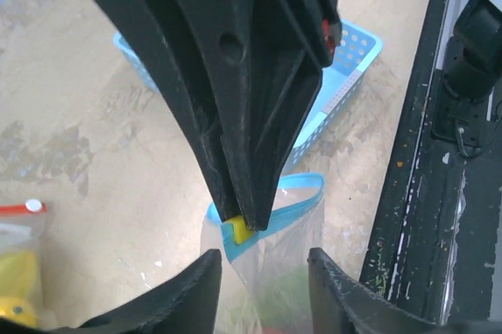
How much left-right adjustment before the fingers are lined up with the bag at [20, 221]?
290mm left

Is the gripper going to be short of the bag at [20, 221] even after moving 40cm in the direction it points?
no

